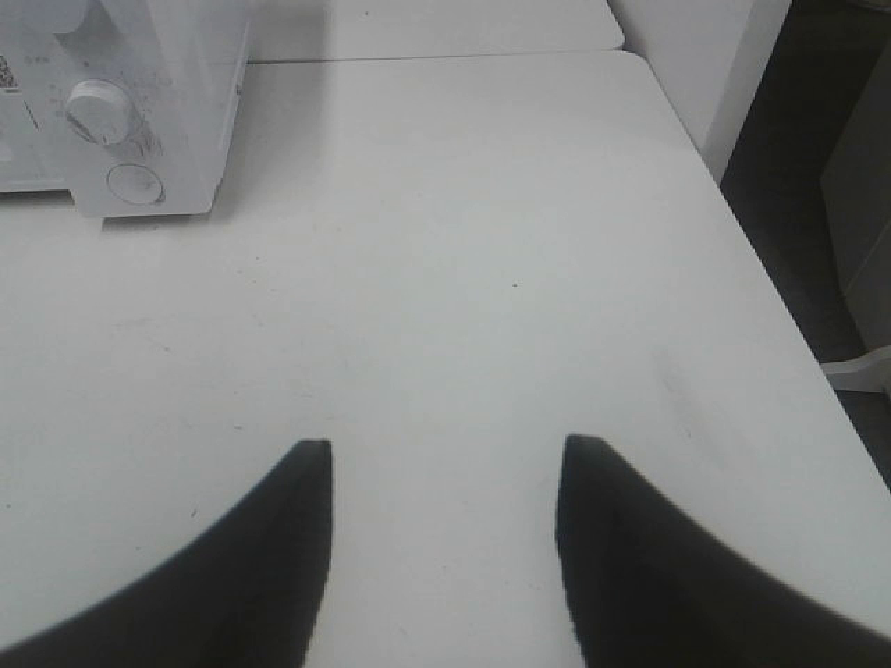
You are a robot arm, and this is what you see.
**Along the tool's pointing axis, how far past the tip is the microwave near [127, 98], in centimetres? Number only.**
35.7

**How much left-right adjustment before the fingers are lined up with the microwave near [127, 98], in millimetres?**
left by 190

